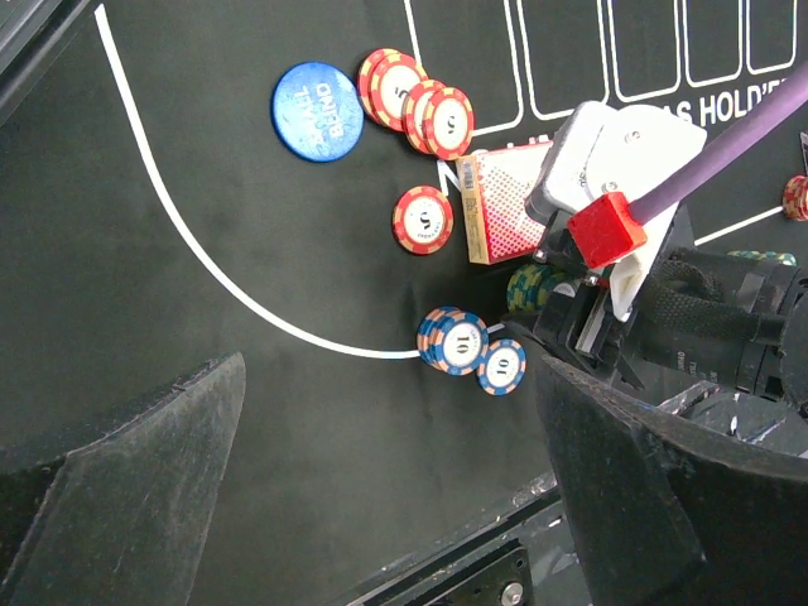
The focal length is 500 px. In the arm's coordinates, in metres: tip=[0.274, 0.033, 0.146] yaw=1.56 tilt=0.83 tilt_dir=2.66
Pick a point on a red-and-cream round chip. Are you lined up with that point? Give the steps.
Red-and-cream round chip: pixel (422, 215)
Where the gripper would land, going straight down: (279, 305)
Error right in the picture: about 0.084 m
Error up in the picture: about 0.050 m
Picture right, in the arm's axes = (cos(yaw), sin(yaw)) = (cos(1.56), sin(1.56)) = (0.011, 1.000)
Picture up, in the arm's axes = (-sin(yaw), cos(yaw)) = (-1.000, 0.011)
Move = error right * picture right + error up * picture up = 0.084 * (0.011, 1.000) + 0.050 * (-1.000, 0.011) = (-0.049, 0.085) m
New position = tip + move = (0.274, 0.033) + (-0.049, 0.085) = (0.225, 0.118) m
Length of the move = sqrt((-0.049)^2 + 0.085^2) = 0.098 m
Lined up (within 0.02 m)? 0.098 >= 0.02, so no
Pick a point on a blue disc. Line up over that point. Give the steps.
Blue disc: pixel (318, 116)
Where the gripper would land, going straight down: (279, 305)
Error right in the picture: about 0.021 m
Error up in the picture: about 0.098 m
Picture right, in the arm's axes = (cos(yaw), sin(yaw)) = (cos(1.56), sin(1.56)) = (0.011, 1.000)
Picture up, in the arm's axes = (-sin(yaw), cos(yaw)) = (-1.000, 0.011)
Move = error right * picture right + error up * picture up = 0.021 * (0.011, 1.000) + 0.098 * (-1.000, 0.011) = (-0.098, 0.022) m
New position = tip + move = (0.274, 0.033) + (-0.098, 0.022) = (0.176, 0.055) m
Length of the move = sqrt((-0.098)^2 + 0.022^2) = 0.100 m
Already lined up (within 0.02 m)? 0.100 >= 0.02, so no
